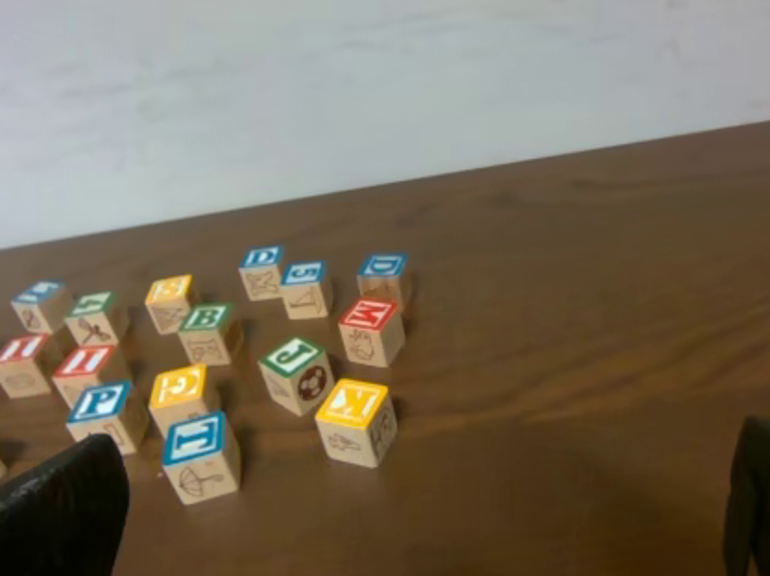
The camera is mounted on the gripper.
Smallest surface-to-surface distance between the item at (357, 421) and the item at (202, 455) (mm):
41
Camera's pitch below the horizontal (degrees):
32
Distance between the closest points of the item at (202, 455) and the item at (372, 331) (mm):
89
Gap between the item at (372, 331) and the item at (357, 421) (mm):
47
